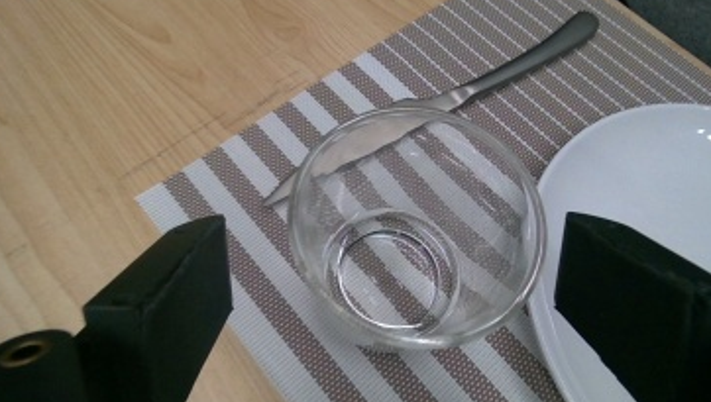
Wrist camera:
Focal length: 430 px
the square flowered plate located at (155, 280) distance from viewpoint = no square flowered plate in this image
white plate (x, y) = (674, 181)
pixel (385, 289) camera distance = 19.6 centimeters
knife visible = yes
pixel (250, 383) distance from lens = 17.7 centimeters
